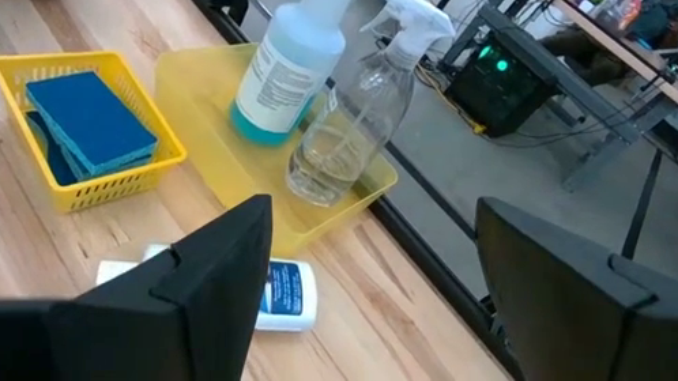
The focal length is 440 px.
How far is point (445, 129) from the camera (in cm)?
269.5
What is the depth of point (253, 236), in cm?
8.8
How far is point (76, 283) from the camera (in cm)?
34.5
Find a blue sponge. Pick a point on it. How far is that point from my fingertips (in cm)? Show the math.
Where the fingertips would meet: pixel (376, 213), depth ~ 10.9 cm
Blue sponge: pixel (95, 128), depth ~ 38.7 cm
Forward = object depth - fingertip depth = 38.7 - 10.9 = 27.8 cm
Right of the fingertips ~ -21.9 cm
Down from the fingertips ~ -2.7 cm
Straight-line distance = sqrt(forward**2 + right**2 + down**2) = sqrt(27.8**2 + (-21.9)**2 + (-2.7)**2) = 35.5 cm
